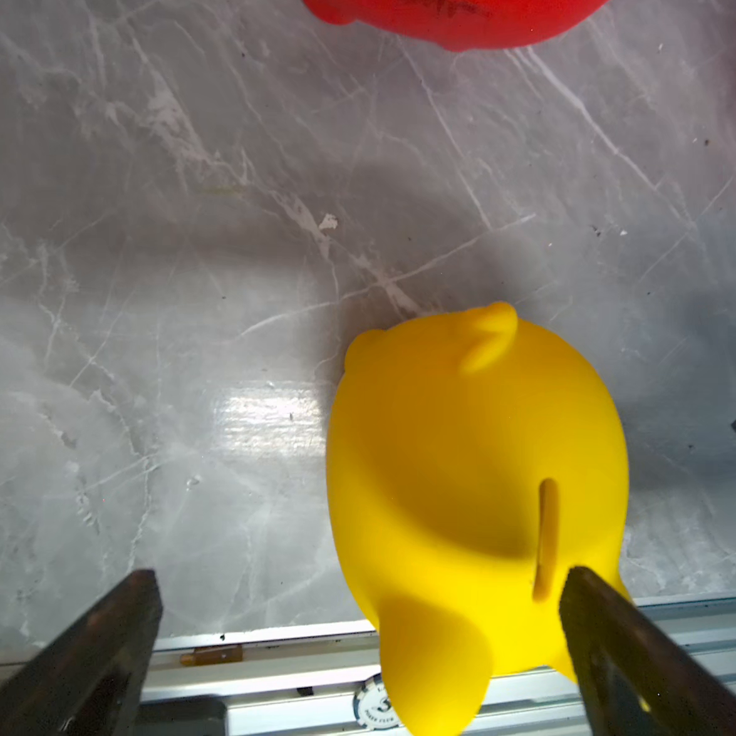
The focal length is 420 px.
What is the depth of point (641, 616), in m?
0.077
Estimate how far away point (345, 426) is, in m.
0.128
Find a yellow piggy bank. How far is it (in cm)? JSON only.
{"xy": [471, 493], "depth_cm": 10.5}
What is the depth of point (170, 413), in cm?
18.5
